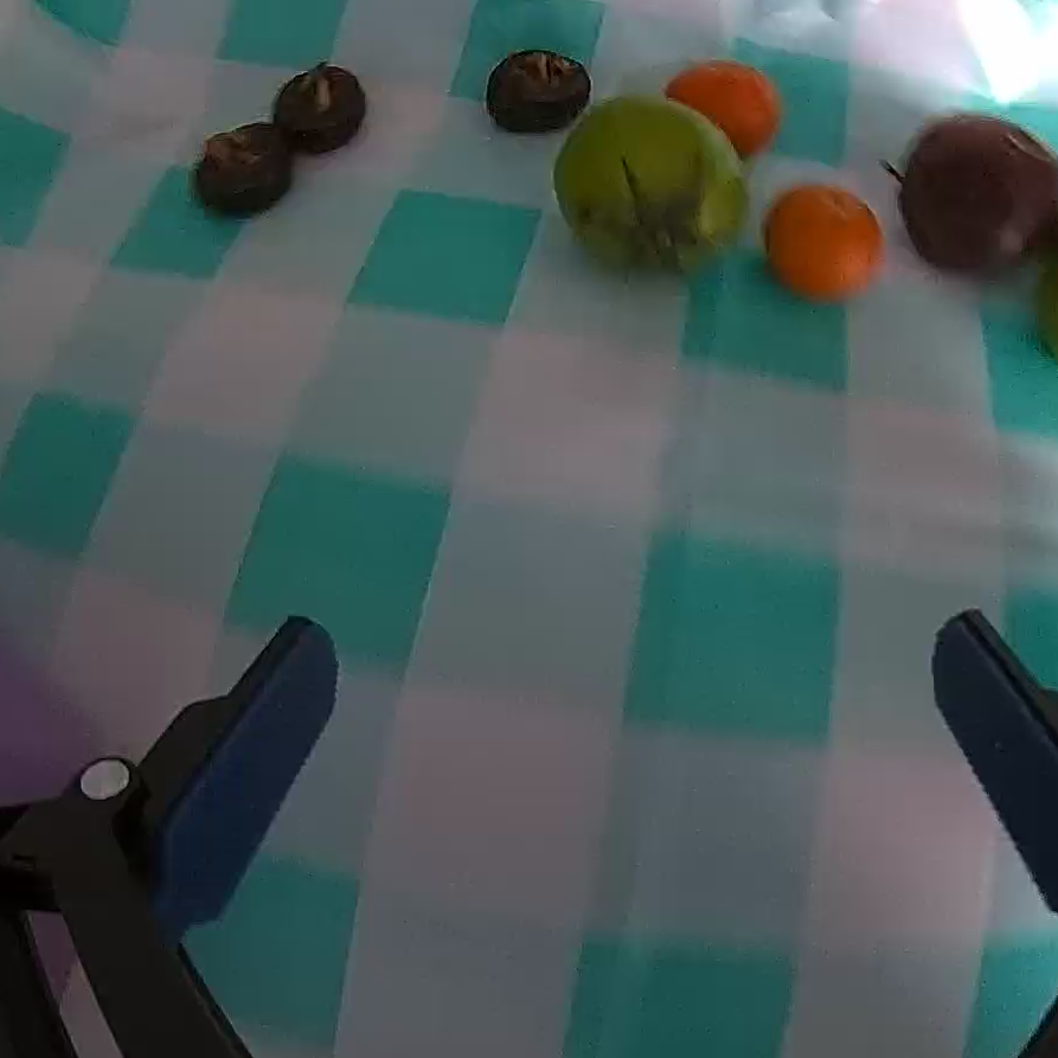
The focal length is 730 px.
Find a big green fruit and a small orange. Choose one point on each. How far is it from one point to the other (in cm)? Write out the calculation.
Big green fruit: at (649, 183), depth ≈ 20.8 cm
Small orange: at (820, 236), depth ≈ 22.8 cm
Difference in the image plane ≈ 5.7 cm
Depth difference = 22.8 - 20.8 = 2.0 cm
Straight-line distance = sqrt(difference in the image plane^2 + depth difference^2) = sqrt(5.7^2 + 2.0^2) = 6.0 cm
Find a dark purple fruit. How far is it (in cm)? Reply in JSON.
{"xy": [985, 193], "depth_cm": 22.5}
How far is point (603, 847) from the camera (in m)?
0.159
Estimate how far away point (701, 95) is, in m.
0.251
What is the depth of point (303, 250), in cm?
23.6
